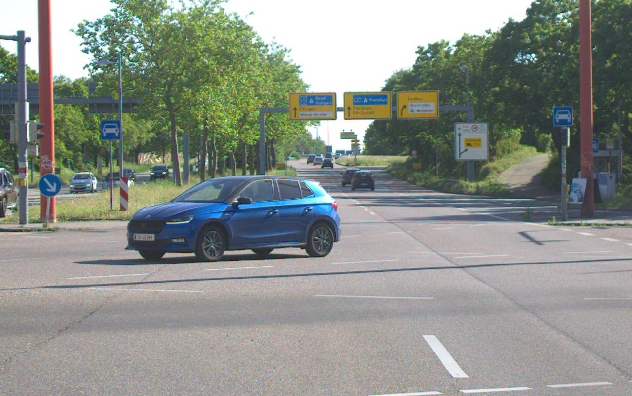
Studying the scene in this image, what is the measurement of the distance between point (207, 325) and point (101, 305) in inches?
104

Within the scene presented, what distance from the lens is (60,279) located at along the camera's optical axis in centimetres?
2308

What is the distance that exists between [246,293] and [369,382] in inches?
329

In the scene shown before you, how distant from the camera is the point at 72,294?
20.3m

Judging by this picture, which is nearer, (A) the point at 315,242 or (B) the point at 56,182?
(A) the point at 315,242

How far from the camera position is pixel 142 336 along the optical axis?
15514 mm

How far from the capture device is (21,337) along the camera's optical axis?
50.7 feet

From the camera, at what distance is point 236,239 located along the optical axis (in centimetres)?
2821

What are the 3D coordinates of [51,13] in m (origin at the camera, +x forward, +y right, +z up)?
(47.70, -7.55, 5.23)

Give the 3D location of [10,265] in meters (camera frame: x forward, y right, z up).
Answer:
(26.87, -4.93, -1.07)

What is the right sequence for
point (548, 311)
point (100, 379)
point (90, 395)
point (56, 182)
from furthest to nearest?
point (56, 182) > point (548, 311) > point (100, 379) > point (90, 395)

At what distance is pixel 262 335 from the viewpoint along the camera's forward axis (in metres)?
15.6

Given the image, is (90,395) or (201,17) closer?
(90,395)

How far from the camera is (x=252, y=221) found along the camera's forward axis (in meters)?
28.4

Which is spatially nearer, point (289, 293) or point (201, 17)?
point (289, 293)

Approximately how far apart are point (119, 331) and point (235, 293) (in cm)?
465

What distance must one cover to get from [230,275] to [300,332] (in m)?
8.25

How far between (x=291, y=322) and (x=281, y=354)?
2.90 meters

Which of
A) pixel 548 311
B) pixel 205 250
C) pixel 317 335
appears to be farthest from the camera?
pixel 205 250

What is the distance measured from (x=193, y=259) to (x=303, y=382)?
1608 centimetres

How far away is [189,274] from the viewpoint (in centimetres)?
2444

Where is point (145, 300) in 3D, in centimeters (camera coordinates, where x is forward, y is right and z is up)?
(1955, -199, -119)

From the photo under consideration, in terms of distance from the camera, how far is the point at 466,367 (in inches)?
528
